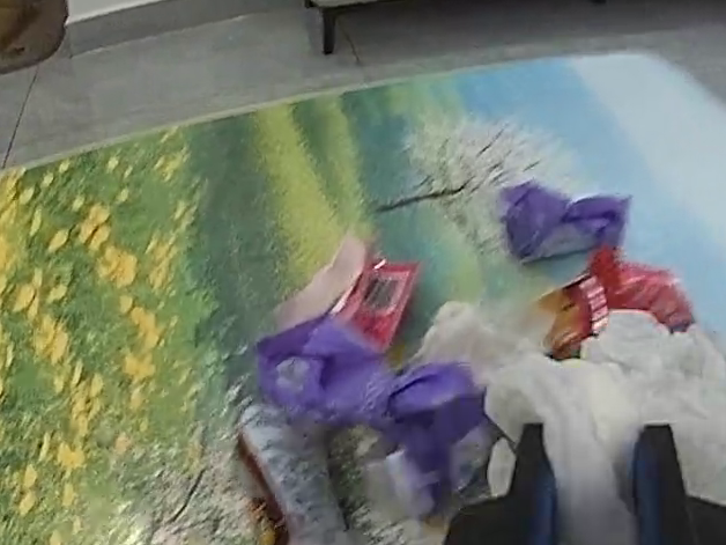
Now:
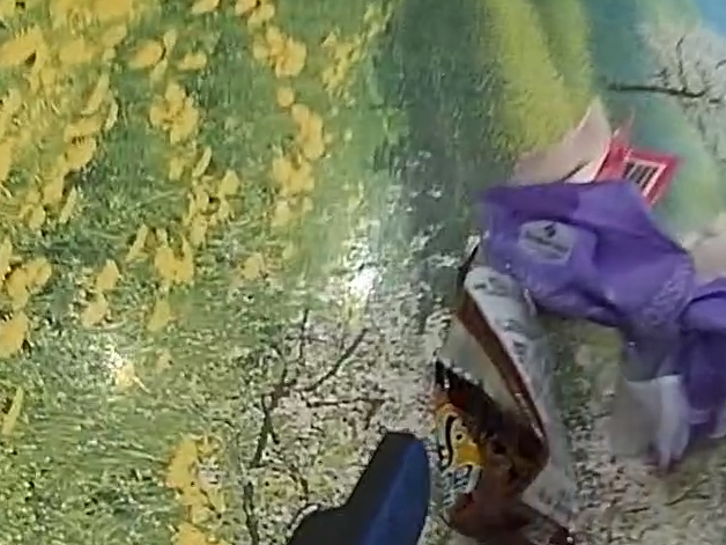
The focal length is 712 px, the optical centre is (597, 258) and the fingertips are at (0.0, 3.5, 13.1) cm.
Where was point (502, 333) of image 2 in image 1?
[259, 454]
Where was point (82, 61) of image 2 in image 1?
out of view
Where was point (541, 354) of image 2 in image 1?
[303, 460]
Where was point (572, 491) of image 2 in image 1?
out of view
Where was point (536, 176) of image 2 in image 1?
[298, 319]
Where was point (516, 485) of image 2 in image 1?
out of view
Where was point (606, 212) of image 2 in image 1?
[325, 341]
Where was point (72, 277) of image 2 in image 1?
[7, 481]
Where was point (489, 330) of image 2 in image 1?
[250, 454]
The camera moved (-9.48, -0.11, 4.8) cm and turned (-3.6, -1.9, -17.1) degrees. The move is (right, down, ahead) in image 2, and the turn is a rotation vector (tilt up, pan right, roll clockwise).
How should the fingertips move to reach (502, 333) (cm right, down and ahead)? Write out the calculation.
In image 1: (259, 454)
Lens distortion: too large to triangulate
Estimated depth ≈ 17.1 cm
Right of the camera = (x - centre x) · depth / focal length = (502 - 597) · 17.1 / 712 = -2.3 cm
Down from the camera = (y - centre y) · depth / focal length = (333 - 258) · 17.1 / 712 = 1.8 cm
Offset = (right, down, depth) - fingertips = (-2.3, 1.8, 17.1) - (0.0, 3.5, 13.1) = (-2.3, -1.7, 4.0) cm
If I closed now, would that point be between the fingertips? no
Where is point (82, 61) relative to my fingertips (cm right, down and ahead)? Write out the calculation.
In image 1: out of view, so can't triangulate
Estimated depth ≈ 22.7 cm
Right of the camera ≈ -21.1 cm
Down from the camera ≈ -8.1 cm
Offset = (right, down, depth) - fingertips = (-21.1, -8.1, 22.7) - (0.0, 3.5, 13.1) = (-21.1, -11.6, 9.6) cm
If I closed now, would that point be between the fingertips? no
